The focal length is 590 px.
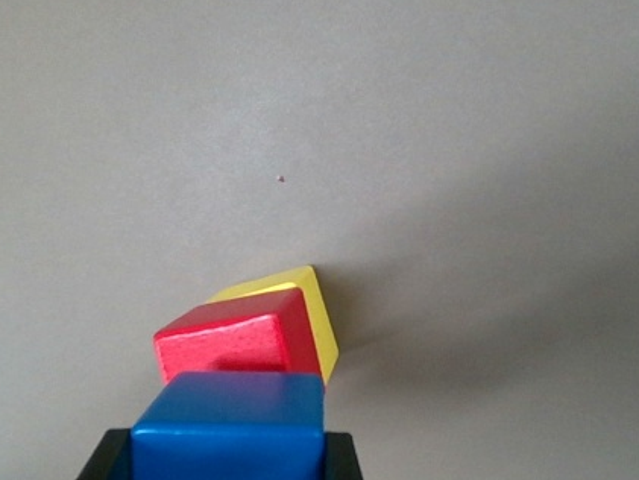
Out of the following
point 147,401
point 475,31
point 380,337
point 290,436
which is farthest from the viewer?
point 147,401

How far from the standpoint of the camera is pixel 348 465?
13.7 centimetres

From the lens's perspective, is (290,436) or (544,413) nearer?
(290,436)

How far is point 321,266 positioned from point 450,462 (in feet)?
0.393

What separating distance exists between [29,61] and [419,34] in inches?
8.15

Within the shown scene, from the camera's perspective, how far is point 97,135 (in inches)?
12.17

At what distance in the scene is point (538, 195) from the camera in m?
0.282

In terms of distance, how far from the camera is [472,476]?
30.2 centimetres

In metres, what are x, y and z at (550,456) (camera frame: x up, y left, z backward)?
(-0.107, -0.113, -0.295)

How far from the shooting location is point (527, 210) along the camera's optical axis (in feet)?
0.931

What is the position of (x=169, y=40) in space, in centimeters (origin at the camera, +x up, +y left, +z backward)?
(10.3, 7.7, -29.8)

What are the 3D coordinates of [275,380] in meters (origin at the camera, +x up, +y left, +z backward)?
(-0.041, 0.013, -0.169)

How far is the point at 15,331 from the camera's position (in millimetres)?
331

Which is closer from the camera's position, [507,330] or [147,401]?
[507,330]

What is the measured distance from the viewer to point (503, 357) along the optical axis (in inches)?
11.54

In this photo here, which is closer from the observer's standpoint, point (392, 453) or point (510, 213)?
point (510, 213)

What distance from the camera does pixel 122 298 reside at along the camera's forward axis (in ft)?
1.044

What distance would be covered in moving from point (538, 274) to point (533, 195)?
3.7 cm

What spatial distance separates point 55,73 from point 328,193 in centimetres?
16.2

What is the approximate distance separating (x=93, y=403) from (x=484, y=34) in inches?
11.22

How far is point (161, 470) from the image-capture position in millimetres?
136

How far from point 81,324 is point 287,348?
187 mm

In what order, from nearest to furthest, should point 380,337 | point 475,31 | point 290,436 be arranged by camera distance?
point 290,436
point 475,31
point 380,337
